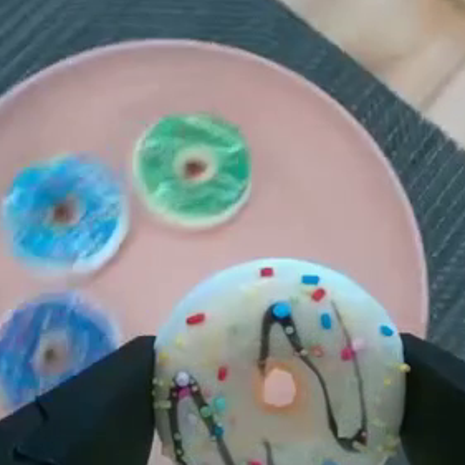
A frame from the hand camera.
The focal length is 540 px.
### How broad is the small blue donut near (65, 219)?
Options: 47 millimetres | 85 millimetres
47 millimetres

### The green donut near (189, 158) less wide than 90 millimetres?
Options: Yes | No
Yes

